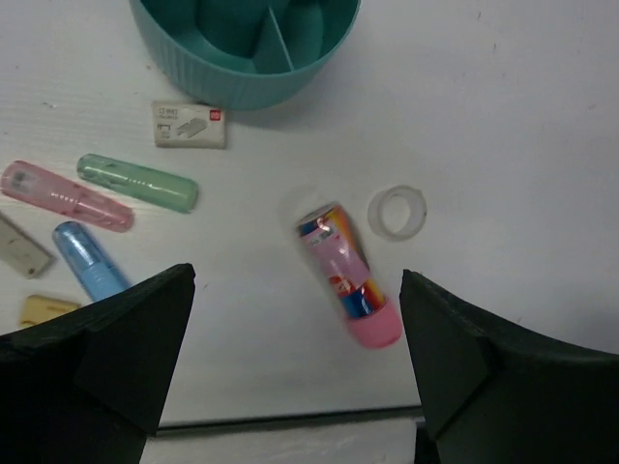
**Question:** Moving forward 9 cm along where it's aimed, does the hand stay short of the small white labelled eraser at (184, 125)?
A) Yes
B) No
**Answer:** A

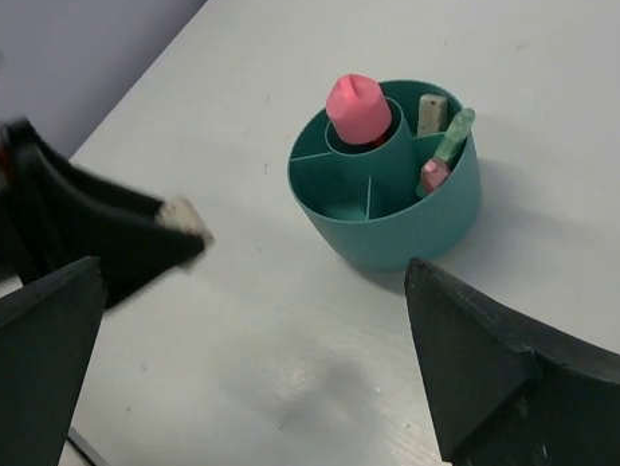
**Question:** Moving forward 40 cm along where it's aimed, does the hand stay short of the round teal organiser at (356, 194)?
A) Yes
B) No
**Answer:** B

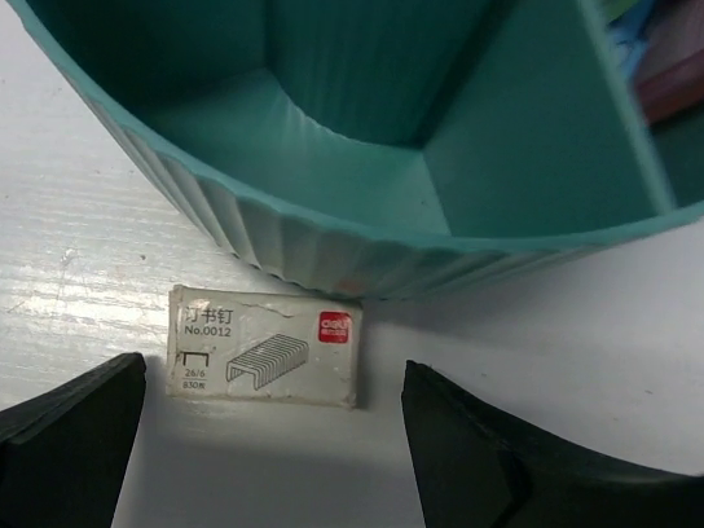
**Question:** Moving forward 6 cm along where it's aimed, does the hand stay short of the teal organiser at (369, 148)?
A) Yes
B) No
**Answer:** B

